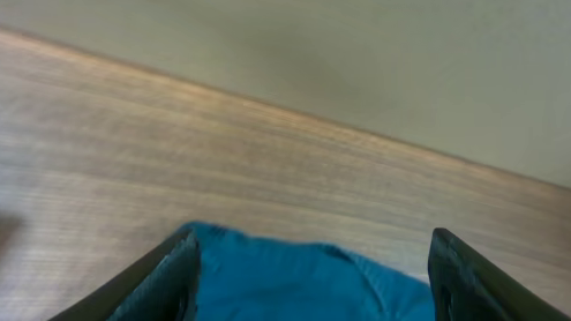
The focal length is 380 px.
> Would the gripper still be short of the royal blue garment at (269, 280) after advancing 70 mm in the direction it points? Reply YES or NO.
YES
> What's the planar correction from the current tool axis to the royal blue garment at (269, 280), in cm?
left 3.4 cm, down 15.0 cm
